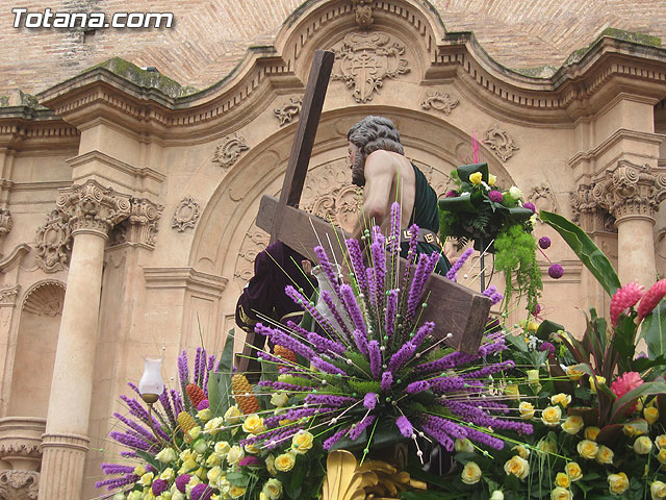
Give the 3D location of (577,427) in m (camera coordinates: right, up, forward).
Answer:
(0.88, -0.64, 3.69)

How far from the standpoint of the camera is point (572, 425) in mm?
3691

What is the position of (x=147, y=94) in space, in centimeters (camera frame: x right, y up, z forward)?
(-233, 195, 1279)

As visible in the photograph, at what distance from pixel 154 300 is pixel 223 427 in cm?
885

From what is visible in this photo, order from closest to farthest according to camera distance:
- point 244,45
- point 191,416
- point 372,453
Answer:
point 372,453
point 191,416
point 244,45

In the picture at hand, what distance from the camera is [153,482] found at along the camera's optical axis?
4.54 m

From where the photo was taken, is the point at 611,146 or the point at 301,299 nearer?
the point at 301,299

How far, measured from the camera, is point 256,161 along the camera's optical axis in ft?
42.7

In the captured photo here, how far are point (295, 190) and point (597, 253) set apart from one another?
160cm

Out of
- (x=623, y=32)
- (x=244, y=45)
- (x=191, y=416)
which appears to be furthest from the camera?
(x=244, y=45)

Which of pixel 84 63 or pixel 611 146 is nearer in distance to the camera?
pixel 611 146

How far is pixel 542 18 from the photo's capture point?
13.8m

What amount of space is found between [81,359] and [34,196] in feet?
10.1

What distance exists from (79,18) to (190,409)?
12667mm

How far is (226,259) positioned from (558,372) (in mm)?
9338

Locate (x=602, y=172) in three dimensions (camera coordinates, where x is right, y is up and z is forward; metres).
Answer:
(2.97, 0.86, 11.29)

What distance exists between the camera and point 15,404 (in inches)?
520

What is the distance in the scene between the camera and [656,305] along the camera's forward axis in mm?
3734

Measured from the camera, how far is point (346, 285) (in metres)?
3.55

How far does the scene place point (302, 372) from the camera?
3.76 meters

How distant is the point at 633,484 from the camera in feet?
11.9

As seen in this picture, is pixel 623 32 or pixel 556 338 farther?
pixel 623 32

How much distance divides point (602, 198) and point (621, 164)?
1.41 feet
